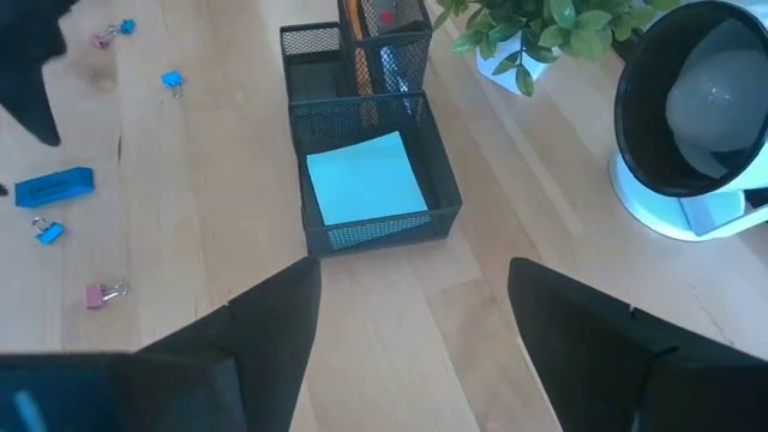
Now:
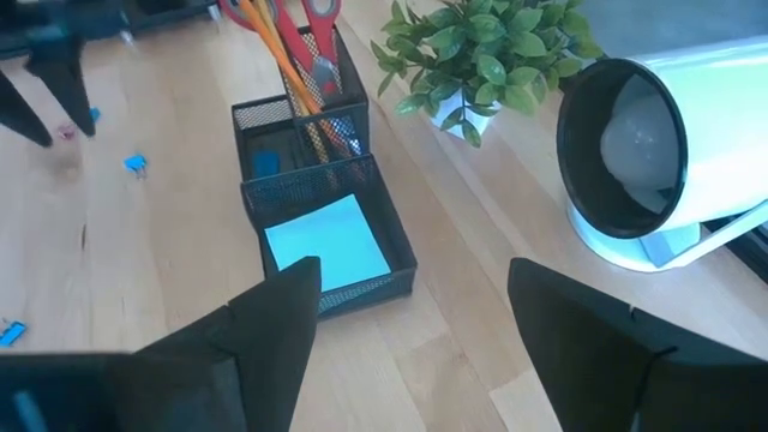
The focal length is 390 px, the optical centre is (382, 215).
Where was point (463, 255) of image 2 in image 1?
[501, 204]
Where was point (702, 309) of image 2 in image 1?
[736, 281]
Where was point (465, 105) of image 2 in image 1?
[522, 48]
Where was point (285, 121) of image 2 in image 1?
[331, 52]
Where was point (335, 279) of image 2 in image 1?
[372, 211]
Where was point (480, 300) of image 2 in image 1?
[515, 249]
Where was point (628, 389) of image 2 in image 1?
on the gripper
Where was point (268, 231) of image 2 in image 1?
[309, 157]
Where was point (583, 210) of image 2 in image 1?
[633, 166]
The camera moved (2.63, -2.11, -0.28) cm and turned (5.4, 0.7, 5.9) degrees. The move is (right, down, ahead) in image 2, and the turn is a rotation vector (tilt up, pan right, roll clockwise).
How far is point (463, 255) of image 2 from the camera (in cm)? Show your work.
Match in image 1: (501, 204)
Lens distortion: small
With the camera's turn undone = (501, 204) rotated by (-5.4, -0.7, -5.9) degrees = (496, 229)
Disparity in x = 496 − 463 = 33 px
Pixels from centre = 496 − 382 = 114 px
Depth = (focal length × move right − pixels from centre × move ahead) ÷ disparity = (390 × 2.63 − 114 × (-0.28)) ÷ 33 = (1025.7 − (-31.92)) ÷ 33 = 1057.62 ÷ 33 = 32.0 cm
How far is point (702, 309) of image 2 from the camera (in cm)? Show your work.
Match in image 1: (736, 281)
Lens distortion: small
With the camera's turn undone = (736, 281) rotated by (-5.4, -0.7, -5.9) degrees = (740, 281)
Disparity in x = 740 − 702 = 38 px
Pixels from centre = 740 − 382 = 358 px
Depth = (focal length × move right − pixels from centre × move ahead) ÷ disparity = (390 × 2.63 − 358 × (-0.28)) ÷ 38 = (1025.7 − (-100.24)) ÷ 38 = 1125.94 ÷ 38 = 29.6 cm
